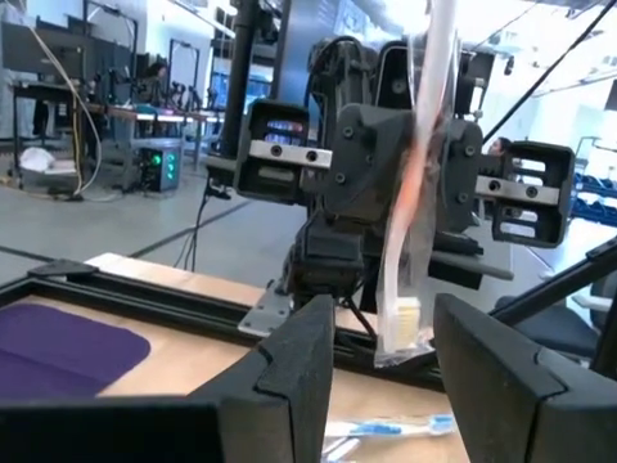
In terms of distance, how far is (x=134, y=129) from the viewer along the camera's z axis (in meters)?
4.677

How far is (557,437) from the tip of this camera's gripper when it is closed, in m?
0.058

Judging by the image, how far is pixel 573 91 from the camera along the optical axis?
13.915 feet

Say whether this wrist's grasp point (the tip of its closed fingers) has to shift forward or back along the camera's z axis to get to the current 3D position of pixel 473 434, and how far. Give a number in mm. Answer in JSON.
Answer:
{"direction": "back", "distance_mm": 30}

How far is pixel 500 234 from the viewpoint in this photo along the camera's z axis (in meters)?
0.229

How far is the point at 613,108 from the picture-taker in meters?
4.148

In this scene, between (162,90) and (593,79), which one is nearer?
(593,79)

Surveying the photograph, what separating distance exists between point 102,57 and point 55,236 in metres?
2.164

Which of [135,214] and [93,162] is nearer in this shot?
[135,214]

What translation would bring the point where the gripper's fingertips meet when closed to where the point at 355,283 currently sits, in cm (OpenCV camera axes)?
(4.0, 4.5, 41.0)

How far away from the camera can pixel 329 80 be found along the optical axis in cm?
49.0

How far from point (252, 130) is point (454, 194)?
0.121 m

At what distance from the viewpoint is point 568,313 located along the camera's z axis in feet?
6.423

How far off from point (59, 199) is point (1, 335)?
13.148 ft

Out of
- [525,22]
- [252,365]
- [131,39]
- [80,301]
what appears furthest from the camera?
[131,39]

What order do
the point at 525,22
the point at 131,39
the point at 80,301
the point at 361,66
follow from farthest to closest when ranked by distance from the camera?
the point at 131,39, the point at 525,22, the point at 80,301, the point at 361,66

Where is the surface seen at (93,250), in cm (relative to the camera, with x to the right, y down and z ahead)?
(-147.8, 13.0, 299.0)

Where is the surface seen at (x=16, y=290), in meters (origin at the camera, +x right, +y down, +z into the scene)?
(-0.358, 0.072, 0.539)

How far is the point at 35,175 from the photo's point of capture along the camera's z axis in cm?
423.1

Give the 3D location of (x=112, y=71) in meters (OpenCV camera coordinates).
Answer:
(-2.019, -1.658, 4.481)

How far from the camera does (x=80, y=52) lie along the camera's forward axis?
404.2 cm

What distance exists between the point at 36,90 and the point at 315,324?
489.8 centimetres

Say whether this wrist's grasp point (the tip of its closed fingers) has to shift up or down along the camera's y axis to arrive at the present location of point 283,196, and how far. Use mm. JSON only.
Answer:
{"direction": "up", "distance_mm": 41}

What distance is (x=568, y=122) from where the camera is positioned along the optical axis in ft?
14.192

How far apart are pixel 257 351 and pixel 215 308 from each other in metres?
0.522

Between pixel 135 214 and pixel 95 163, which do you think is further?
pixel 95 163
